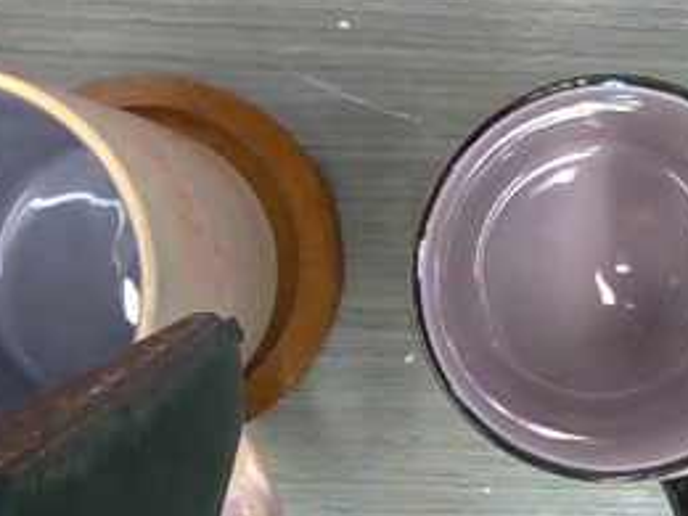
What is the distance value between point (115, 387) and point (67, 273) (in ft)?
0.77

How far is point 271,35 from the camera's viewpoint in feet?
1.16

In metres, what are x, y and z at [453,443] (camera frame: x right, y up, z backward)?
(0.034, -0.055, -0.344)

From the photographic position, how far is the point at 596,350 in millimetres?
333

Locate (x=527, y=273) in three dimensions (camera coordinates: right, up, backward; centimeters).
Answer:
(5.5, -0.5, -33.8)

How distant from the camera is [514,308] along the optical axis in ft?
1.11

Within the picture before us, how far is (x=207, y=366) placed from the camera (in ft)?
0.47

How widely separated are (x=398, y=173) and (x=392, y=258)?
2.5cm

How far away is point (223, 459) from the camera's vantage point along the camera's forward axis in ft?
0.50

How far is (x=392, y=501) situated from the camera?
1.138 feet

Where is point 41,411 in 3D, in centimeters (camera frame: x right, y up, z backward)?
(-2.8, -1.4, -11.8)

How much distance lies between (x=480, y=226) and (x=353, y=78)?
59 millimetres

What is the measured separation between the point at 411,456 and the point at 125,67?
0.471 feet

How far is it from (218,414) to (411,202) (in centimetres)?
20.4

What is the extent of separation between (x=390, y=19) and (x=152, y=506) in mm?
241

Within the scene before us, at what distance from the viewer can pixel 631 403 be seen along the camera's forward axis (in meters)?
0.33

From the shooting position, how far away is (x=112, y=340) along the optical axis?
13.85 inches

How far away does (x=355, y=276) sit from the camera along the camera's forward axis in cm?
34.9
